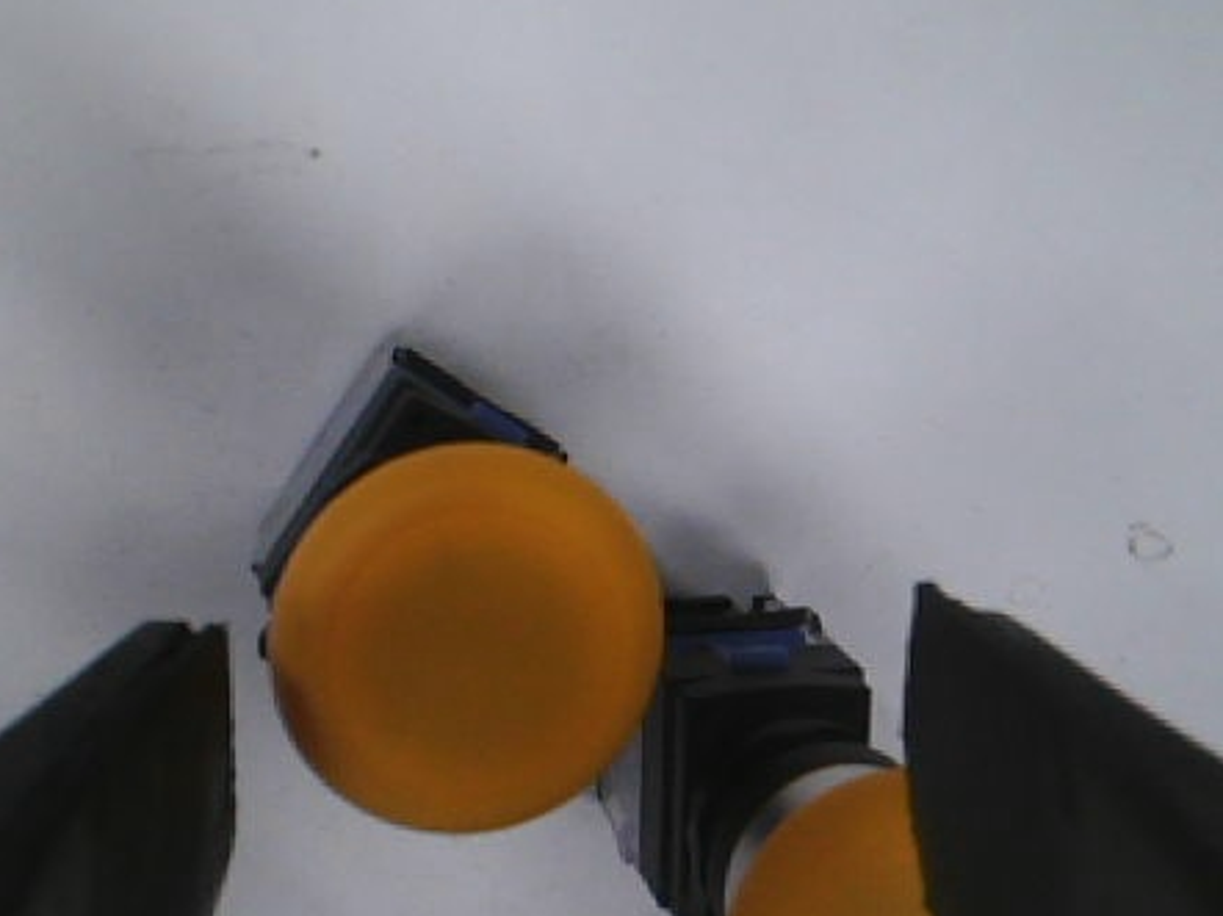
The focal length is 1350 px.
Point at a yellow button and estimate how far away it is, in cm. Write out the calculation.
Position in the image: (466, 604)
Endpoints: (269, 636), (662, 636)
Size in pixels = 662 − 269 = 393 px
Actual size ≈ 3.9 cm
Distance = focal length × actual size ÷ size in pixels = 1350 × 3.9 ÷ 393 = 13.4 cm
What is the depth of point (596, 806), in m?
0.220
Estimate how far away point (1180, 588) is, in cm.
23.8
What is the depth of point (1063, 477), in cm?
23.0
